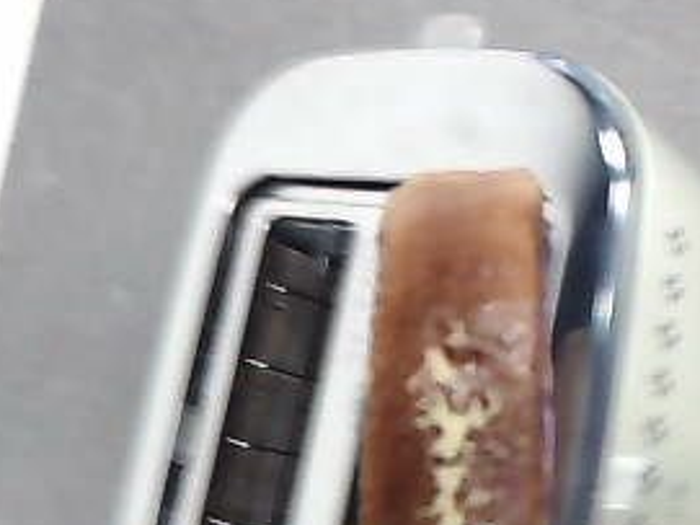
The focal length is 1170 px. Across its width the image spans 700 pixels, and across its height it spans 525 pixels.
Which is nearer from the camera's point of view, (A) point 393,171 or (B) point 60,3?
(A) point 393,171

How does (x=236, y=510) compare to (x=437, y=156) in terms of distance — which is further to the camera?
(x=236, y=510)

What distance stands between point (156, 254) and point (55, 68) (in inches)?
6.60

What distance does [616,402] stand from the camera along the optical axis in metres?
0.292

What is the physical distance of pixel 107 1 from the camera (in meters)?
0.741

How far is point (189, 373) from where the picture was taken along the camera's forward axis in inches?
14.65

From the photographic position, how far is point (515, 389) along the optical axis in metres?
0.100

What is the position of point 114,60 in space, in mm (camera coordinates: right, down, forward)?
(-139, -120, 723)

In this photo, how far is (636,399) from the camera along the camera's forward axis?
30.1 cm

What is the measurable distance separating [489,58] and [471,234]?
0.237 meters

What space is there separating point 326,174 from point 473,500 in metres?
0.263

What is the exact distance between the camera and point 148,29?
0.712m

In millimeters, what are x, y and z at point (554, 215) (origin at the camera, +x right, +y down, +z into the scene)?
(53, -12, 303)

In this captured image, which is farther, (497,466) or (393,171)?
(393,171)

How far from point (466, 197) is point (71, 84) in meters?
0.665

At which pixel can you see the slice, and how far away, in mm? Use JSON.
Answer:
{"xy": [450, 415], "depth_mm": 100}

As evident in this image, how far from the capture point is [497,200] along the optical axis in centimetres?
10.8

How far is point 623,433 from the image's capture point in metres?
0.294
